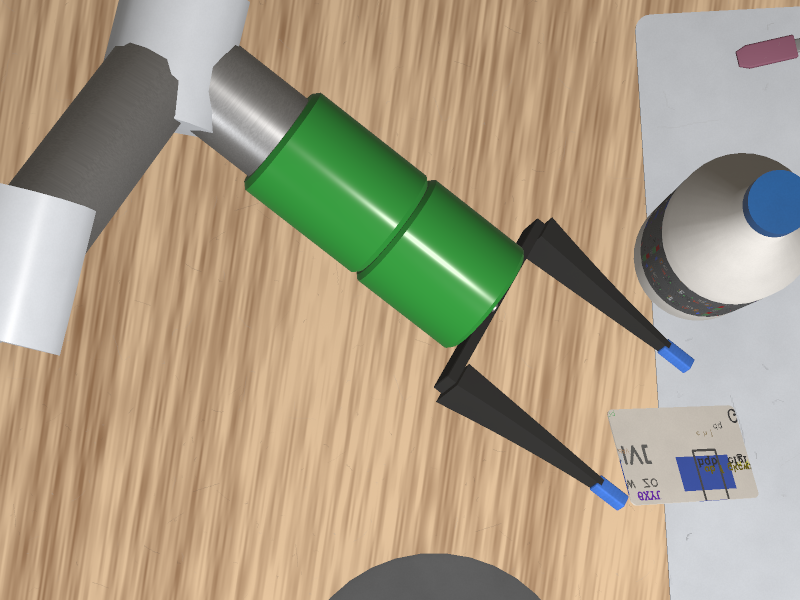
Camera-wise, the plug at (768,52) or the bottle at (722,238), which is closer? bottle
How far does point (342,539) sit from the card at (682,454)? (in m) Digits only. 0.23
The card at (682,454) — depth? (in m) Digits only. 1.24
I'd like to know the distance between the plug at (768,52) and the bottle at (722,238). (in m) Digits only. 0.27
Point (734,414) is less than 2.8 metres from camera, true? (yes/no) Yes
